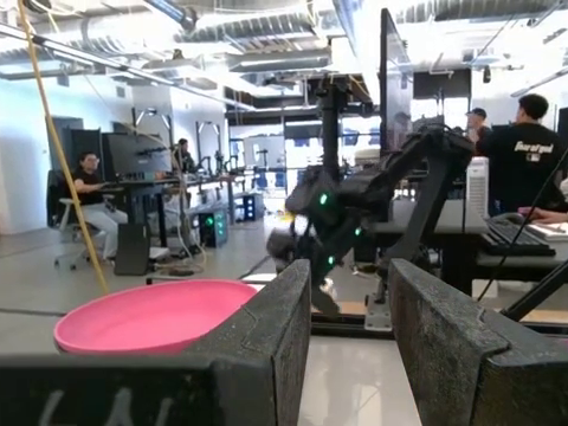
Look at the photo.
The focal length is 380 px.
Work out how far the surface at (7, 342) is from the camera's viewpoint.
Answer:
8.2 ft.
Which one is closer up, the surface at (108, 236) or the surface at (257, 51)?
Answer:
The surface at (108, 236).
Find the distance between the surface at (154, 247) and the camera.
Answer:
13.3 ft.
